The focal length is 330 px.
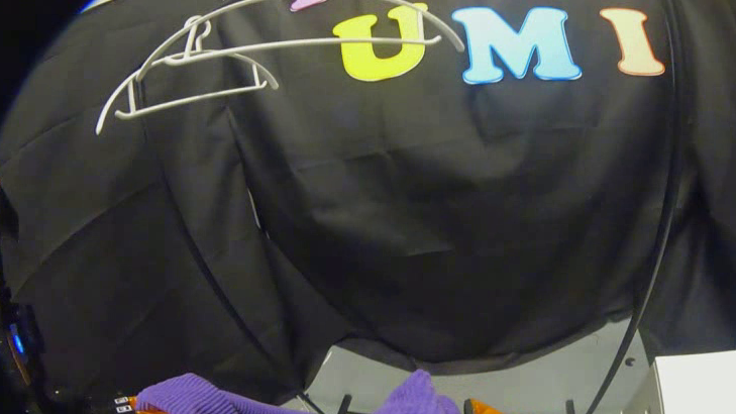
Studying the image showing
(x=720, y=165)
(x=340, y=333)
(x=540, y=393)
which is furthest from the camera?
(x=340, y=333)

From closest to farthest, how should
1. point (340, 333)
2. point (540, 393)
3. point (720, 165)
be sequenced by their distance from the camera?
point (720, 165)
point (540, 393)
point (340, 333)

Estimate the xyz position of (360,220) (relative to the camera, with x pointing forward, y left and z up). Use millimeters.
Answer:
(1094, 24, -51)

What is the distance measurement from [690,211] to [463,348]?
1.037m

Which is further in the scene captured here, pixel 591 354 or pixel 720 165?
pixel 591 354

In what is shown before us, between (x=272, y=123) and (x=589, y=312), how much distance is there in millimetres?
1426

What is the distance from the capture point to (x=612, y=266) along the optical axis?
2.866ft

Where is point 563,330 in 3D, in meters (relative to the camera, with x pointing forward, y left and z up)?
(0.986, -0.733, -0.531)

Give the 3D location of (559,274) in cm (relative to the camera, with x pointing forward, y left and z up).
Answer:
(91.9, -63.3, -24.4)

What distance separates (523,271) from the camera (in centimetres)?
95.0

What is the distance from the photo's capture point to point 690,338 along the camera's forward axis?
0.606 meters

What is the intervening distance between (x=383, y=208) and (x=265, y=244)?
21.20 inches

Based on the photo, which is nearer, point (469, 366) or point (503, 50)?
point (503, 50)

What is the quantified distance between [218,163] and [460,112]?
0.876 m

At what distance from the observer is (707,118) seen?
526mm

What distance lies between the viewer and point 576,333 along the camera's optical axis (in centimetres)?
97.6

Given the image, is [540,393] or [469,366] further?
[469,366]

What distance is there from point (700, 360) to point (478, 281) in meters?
0.766

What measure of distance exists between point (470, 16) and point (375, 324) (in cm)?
127.1

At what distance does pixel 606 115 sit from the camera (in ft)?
2.396

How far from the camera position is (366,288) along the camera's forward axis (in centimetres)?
115.1

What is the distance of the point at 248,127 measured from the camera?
116.9cm

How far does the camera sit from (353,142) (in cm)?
104.2
